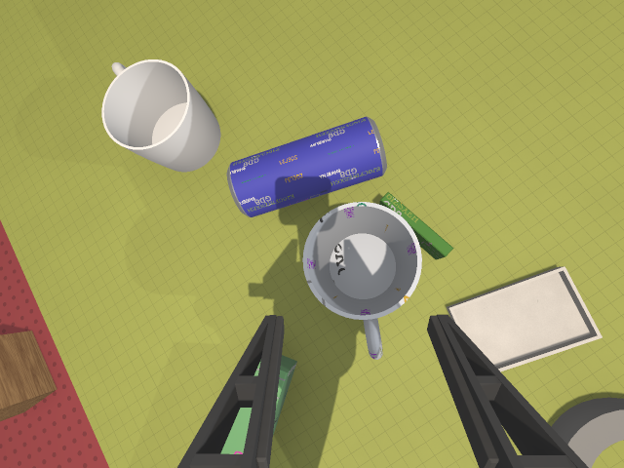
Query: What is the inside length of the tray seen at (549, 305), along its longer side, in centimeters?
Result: 9cm
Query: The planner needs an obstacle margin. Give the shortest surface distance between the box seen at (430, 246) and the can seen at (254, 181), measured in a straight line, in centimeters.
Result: 2cm
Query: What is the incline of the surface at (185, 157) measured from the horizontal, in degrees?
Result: 86 degrees
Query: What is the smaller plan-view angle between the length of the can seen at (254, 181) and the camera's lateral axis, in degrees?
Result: 16 degrees
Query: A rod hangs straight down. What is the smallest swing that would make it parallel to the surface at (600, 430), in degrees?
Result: 90 degrees
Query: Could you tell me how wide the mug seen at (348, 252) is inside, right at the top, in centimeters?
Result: 7cm
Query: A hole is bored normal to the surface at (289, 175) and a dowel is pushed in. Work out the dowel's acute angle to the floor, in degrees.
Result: 66 degrees
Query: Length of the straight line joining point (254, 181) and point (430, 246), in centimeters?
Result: 15cm
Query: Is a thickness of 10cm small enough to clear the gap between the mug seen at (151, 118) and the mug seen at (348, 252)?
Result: Yes
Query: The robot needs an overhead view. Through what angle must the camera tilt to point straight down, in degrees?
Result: 12 degrees
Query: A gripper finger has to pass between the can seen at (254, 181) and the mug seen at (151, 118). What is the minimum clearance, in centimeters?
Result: 4cm
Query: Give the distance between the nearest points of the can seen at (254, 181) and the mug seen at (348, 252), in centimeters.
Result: 4cm
